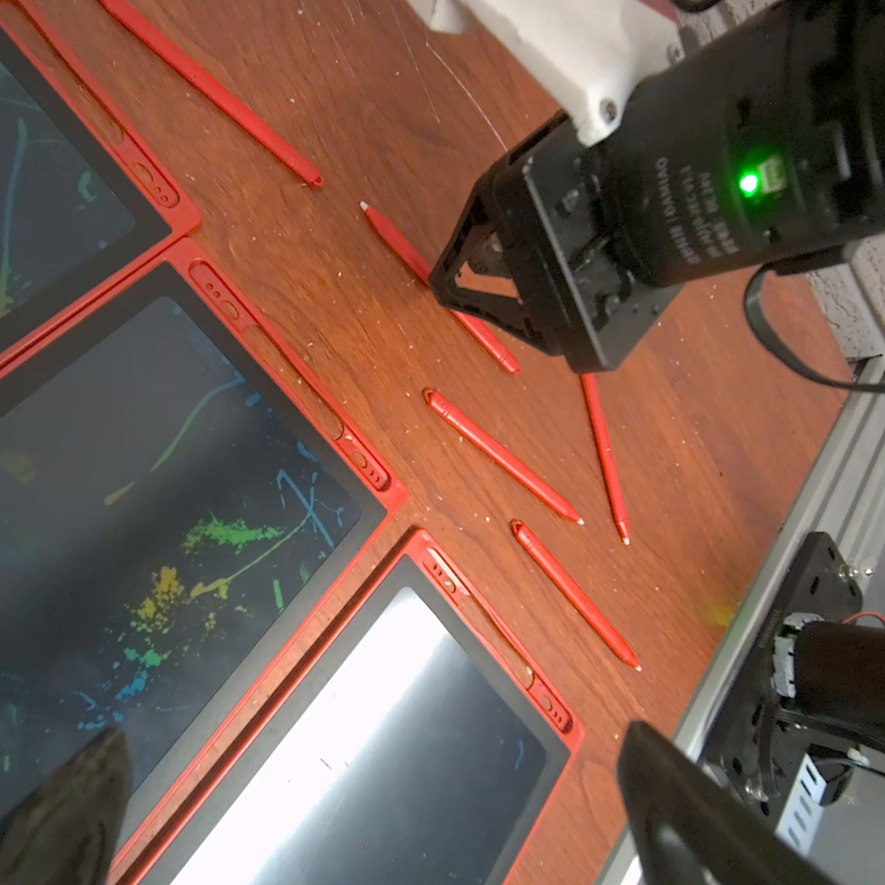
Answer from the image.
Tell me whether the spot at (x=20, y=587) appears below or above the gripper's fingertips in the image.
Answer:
Above
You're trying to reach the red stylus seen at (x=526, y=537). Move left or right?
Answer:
Right
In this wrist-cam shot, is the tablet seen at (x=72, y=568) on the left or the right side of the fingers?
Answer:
Left
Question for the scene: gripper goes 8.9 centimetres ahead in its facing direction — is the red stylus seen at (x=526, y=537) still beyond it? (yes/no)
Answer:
Yes
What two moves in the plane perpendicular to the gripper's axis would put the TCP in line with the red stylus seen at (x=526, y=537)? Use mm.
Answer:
Right by 76 millimetres, down by 66 millimetres
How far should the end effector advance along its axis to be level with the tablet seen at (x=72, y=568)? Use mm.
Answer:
Roughly 79 millimetres
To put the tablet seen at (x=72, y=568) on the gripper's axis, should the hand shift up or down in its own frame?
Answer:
Down
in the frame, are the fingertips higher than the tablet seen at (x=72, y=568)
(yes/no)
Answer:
No
